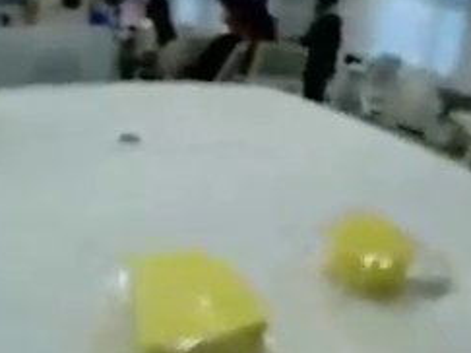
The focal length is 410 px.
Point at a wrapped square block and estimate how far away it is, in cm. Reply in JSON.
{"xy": [194, 319], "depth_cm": 22.1}
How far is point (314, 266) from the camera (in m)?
0.368
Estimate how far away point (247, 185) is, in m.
0.519
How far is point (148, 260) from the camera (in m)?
0.264
